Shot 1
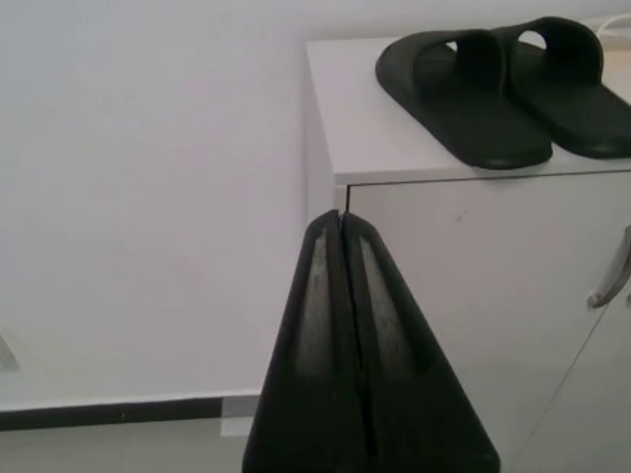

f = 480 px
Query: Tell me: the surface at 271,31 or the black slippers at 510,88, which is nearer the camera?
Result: the black slippers at 510,88
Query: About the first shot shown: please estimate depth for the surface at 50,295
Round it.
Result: 79 cm
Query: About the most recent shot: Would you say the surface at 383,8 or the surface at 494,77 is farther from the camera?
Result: the surface at 383,8
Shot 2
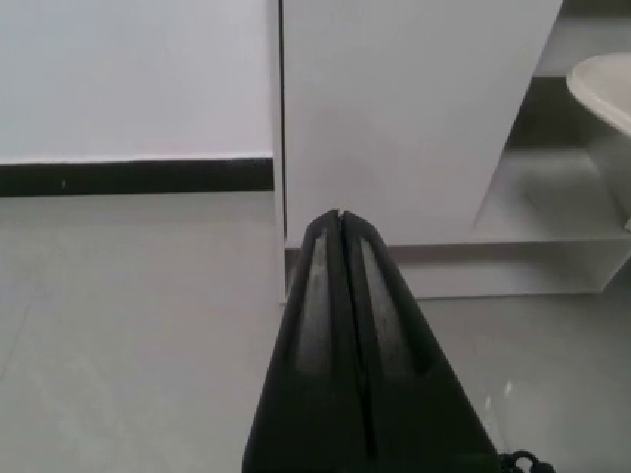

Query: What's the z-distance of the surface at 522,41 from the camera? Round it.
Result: 48 cm
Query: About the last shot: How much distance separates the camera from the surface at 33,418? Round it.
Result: 65 cm
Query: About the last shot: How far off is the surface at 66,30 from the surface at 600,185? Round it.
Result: 86 cm
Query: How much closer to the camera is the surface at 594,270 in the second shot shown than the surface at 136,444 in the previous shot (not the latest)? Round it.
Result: 18 cm
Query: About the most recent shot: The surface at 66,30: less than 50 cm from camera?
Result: nope
